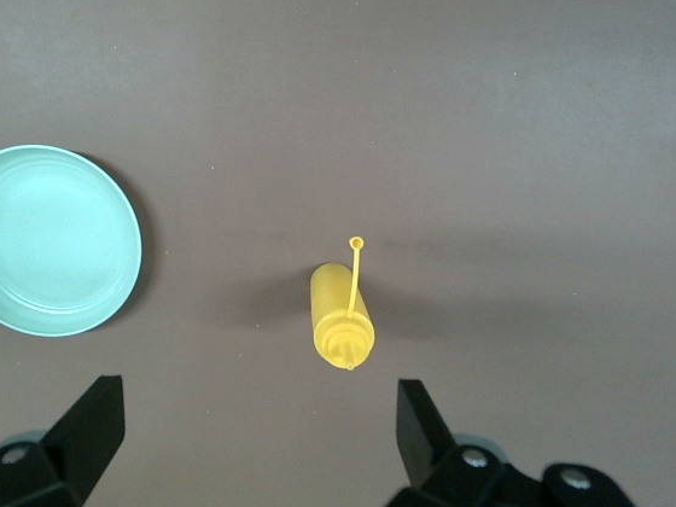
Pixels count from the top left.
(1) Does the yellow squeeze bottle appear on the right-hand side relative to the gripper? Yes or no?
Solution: Yes.
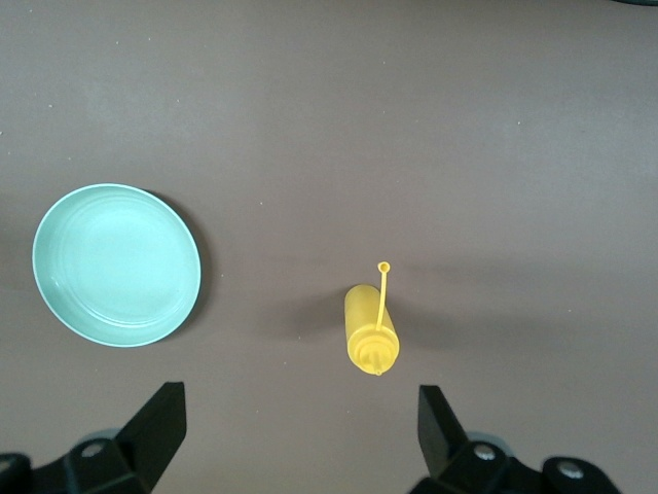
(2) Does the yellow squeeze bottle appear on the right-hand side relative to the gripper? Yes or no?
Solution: Yes.
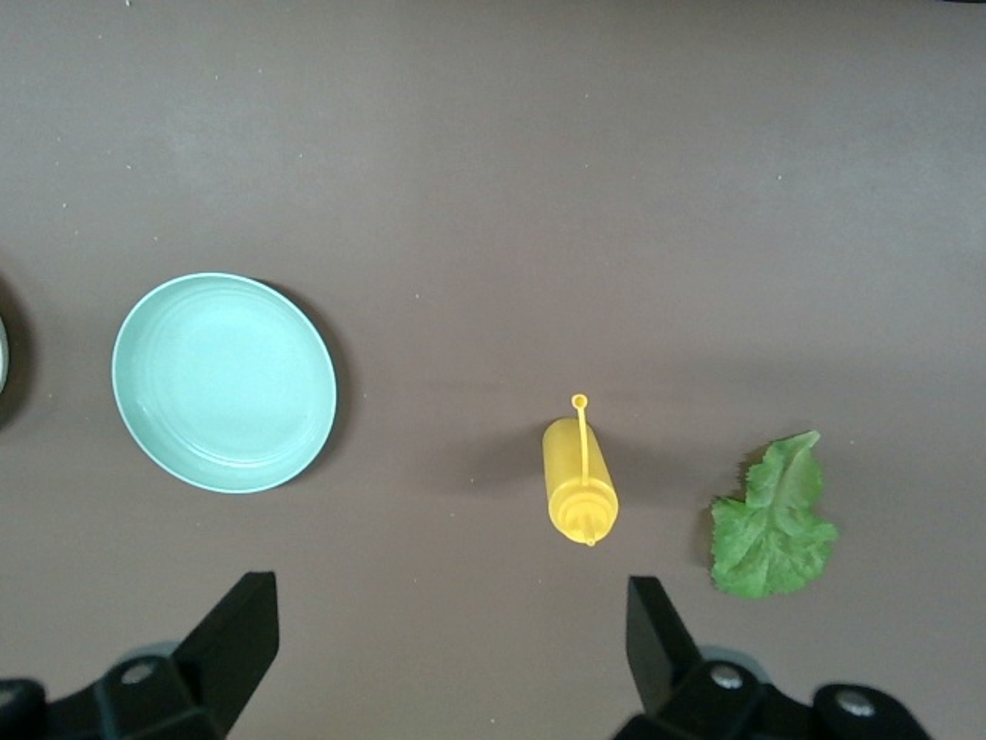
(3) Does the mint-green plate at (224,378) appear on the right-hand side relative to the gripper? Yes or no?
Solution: No.
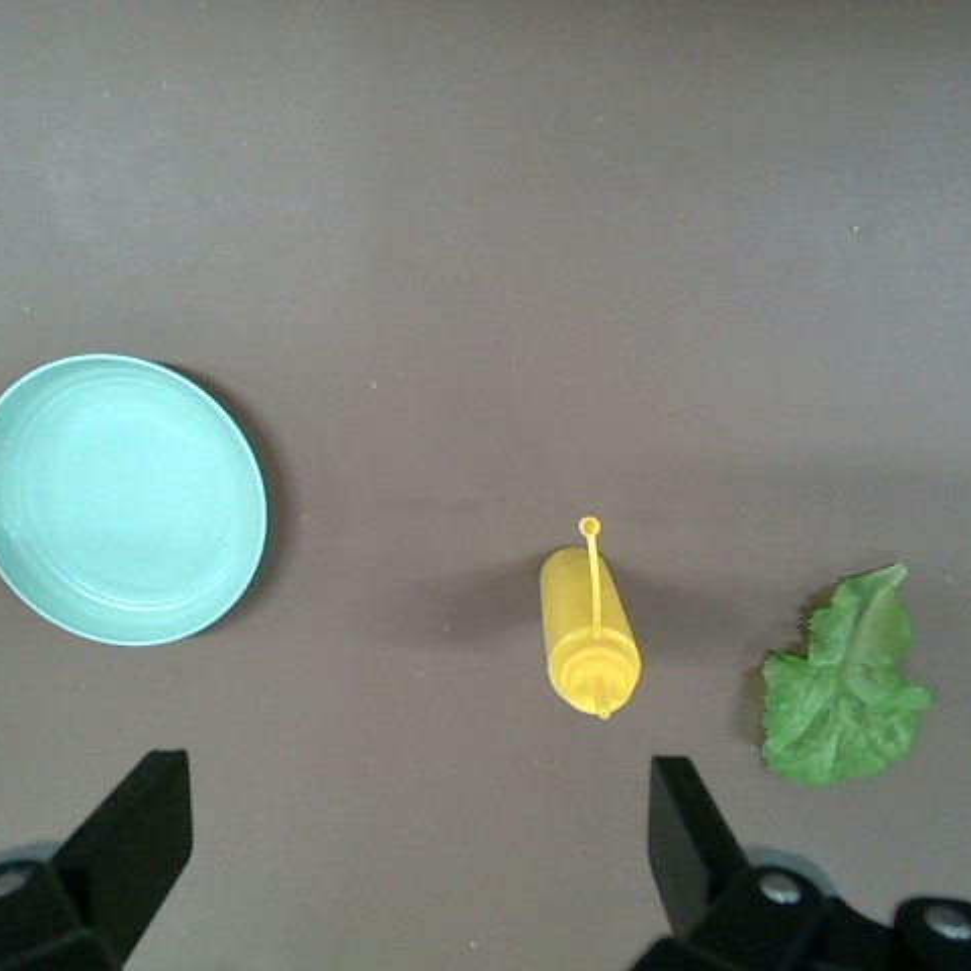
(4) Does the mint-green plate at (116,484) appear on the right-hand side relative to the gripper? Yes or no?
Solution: No.
